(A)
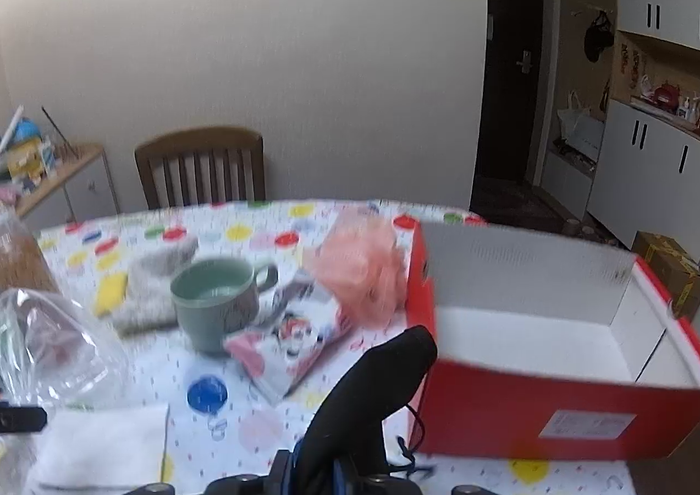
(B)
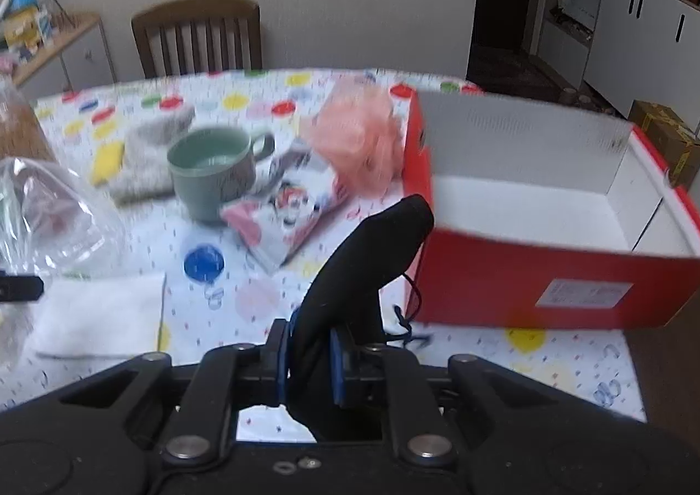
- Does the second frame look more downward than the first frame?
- Yes
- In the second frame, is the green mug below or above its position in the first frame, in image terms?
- Above
